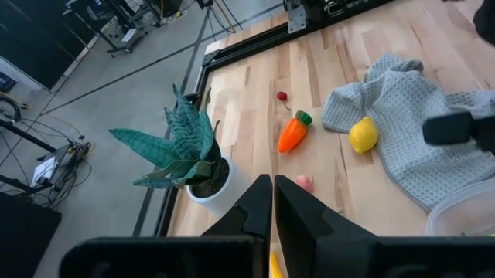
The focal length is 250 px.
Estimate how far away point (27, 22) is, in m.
3.853
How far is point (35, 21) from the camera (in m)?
3.920
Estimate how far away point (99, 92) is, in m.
3.525
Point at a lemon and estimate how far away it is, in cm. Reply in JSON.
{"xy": [363, 132], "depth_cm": 40.0}
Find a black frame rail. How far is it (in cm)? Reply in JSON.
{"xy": [277, 35], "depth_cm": 72.5}
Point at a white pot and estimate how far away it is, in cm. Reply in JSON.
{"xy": [219, 203], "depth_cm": 44.1}
